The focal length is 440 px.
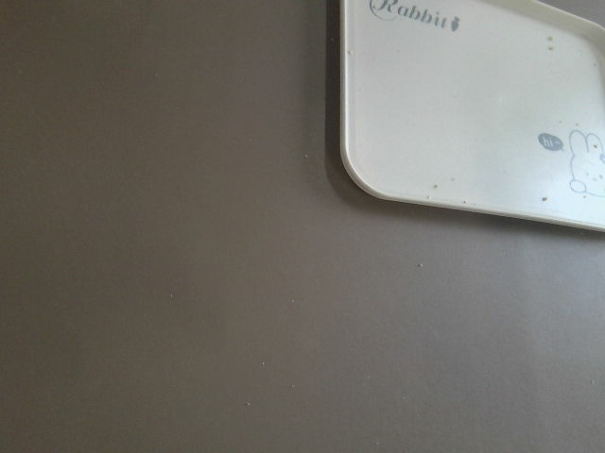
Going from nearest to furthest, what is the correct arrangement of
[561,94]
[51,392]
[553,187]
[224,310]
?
[51,392], [224,310], [553,187], [561,94]

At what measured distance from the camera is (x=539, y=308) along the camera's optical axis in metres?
0.327

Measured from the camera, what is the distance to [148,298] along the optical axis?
23.6 cm

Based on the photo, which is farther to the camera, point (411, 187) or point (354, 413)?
point (411, 187)

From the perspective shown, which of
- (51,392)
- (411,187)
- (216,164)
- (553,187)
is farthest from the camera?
(553,187)

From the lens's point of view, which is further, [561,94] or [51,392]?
[561,94]

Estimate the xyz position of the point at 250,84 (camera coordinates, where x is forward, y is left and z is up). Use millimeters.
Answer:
(293, 35, 97)

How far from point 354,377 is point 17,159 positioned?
8.82 inches

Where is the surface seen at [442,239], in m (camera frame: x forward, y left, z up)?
(0.313, -0.100, -0.007)

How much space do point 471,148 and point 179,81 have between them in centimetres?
22.3

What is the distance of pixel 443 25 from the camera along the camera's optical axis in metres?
0.372

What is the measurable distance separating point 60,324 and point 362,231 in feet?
0.598

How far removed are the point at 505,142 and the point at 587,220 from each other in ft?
0.321

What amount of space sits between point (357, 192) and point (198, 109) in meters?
0.116

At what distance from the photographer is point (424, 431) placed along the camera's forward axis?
0.270 meters

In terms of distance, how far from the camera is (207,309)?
0.806 ft

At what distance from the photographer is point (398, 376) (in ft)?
0.899

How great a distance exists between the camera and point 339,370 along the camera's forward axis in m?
0.262

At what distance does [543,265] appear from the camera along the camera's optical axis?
339mm

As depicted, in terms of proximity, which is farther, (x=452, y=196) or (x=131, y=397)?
(x=452, y=196)

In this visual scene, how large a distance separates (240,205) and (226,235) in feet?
0.070

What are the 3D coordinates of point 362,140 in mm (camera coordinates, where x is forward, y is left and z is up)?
(311, -42, 63)

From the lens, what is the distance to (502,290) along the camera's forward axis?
0.319 metres
